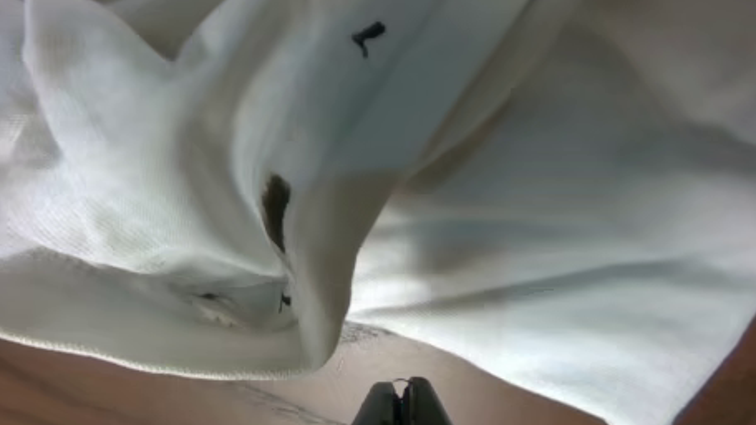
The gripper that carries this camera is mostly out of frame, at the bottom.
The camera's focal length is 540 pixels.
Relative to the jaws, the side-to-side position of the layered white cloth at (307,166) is 1.4 centimeters to the left.
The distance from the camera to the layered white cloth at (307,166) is 8.0 centimeters.
